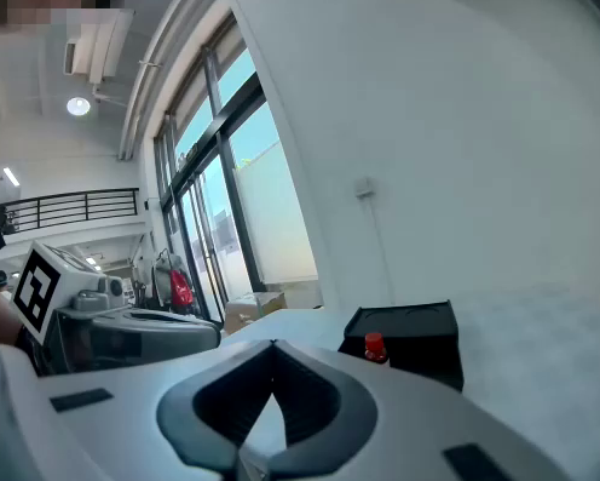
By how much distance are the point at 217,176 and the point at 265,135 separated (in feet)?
2.84

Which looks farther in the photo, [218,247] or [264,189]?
[218,247]

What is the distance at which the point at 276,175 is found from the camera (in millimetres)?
1556

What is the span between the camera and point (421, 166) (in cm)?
70.4

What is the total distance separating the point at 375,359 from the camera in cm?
27.9

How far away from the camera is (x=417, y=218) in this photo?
29.33 inches

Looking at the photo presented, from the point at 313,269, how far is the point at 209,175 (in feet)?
5.92

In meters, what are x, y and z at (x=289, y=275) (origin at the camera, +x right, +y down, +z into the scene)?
(-0.092, 0.320, 1.642)

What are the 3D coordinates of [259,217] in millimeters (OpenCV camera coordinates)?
(-392, -228, 1746)

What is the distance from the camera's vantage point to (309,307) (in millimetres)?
1686

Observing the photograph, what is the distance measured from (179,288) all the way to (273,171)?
2212 millimetres

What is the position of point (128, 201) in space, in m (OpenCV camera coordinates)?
(-4.342, -1.086, 3.499)

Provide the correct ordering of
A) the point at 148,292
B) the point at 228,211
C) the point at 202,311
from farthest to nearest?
the point at 148,292 → the point at 202,311 → the point at 228,211

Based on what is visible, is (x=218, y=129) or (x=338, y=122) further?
(x=218, y=129)

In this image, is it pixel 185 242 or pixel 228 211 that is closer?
pixel 228 211

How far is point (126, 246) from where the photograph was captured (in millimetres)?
3702

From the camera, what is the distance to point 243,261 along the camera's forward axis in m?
1.93

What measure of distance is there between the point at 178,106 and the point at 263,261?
3.56 m

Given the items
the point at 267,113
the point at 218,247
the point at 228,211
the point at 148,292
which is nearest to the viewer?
the point at 267,113

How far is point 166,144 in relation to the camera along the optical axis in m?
3.00

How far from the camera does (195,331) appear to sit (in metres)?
0.12

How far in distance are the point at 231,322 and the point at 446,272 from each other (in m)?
1.47

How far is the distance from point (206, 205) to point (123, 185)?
12.013 feet
